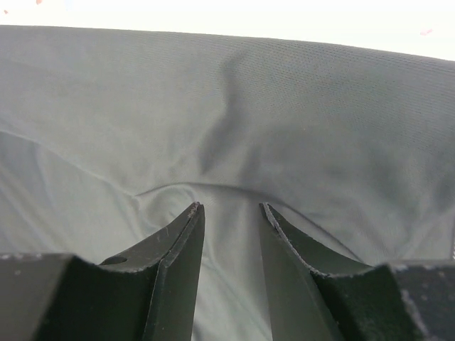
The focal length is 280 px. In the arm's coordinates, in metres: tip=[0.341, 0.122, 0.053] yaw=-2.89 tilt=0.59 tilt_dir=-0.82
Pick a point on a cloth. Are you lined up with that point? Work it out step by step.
Cloth: pixel (129, 126)
Where the gripper would land: (252, 177)
Error right in the picture: about -0.093 m
Error up in the picture: about 0.030 m
Picture right, in the arm's axes = (cos(yaw), sin(yaw)) = (cos(-2.89), sin(-2.89)) = (-0.969, -0.249)
Picture up, in the arm's axes = (-sin(yaw), cos(yaw)) = (0.249, -0.969)
Move = error right * picture right + error up * picture up = -0.093 * (-0.969, -0.249) + 0.030 * (0.249, -0.969) = (0.098, -0.006) m
New position = tip + move = (0.341, 0.122) + (0.098, -0.006) = (0.439, 0.116) m
Length of the move = sqrt(0.098^2 + (-0.006)^2) = 0.098 m
Lined up (within 0.02 m)? 0.098 >= 0.02, so no
